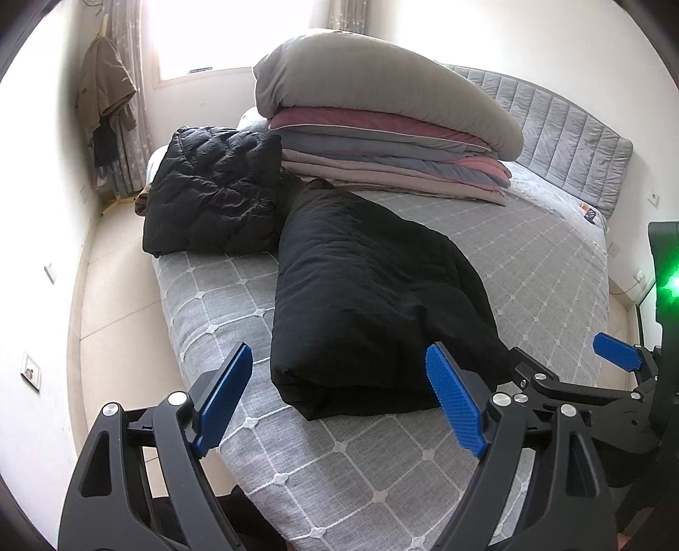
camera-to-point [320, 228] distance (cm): 34.6
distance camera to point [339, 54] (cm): 40.8
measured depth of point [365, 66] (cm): 44.0
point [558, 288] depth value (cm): 50.8
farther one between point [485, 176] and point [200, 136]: point [485, 176]
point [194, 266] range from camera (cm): 43.6
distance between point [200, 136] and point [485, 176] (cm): 87.2
